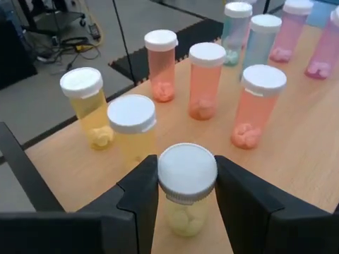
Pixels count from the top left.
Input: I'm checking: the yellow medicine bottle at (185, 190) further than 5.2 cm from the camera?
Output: Yes.
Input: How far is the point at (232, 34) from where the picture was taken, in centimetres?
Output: Depth: 24.1 cm.
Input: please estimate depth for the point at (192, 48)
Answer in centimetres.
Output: Estimated at 17.2 cm.
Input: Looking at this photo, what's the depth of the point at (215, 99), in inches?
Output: 7.9 in or so.
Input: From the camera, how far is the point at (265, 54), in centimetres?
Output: Maybe 22.1 cm.
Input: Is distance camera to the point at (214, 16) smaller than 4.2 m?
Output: Yes.
